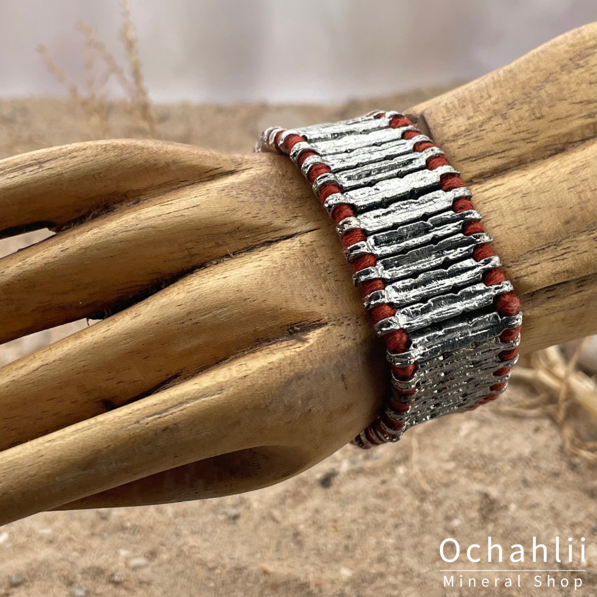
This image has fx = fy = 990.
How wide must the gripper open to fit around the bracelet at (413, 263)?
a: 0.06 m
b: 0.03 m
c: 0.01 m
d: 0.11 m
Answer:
b: 0.03 m
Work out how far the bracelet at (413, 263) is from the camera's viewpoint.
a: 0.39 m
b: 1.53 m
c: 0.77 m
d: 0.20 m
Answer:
d: 0.20 m
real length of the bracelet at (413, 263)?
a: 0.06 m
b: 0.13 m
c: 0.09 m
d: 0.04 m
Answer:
a: 0.06 m
